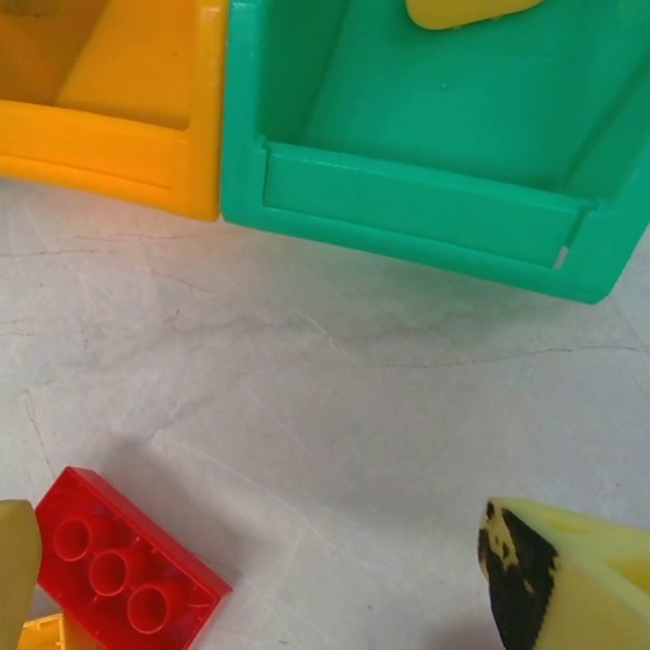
The remaining forward travel before the fingers are even with the green bin at (432,203) is 3.5 inches.
The remaining forward travel before the fingers are even with the red lego at (127,570) is 1.6 inches.
The side offset from the fingertips to the red lego at (127,570) works out to 1.5 inches left.
Depth aside, aligning with the green bin at (432,203) needs a move of 2.1 inches right and 1.4 inches up.
The vertical component of the red lego at (127,570)'s offset from the gripper axis, in the wrist image, is 2.5 inches down.
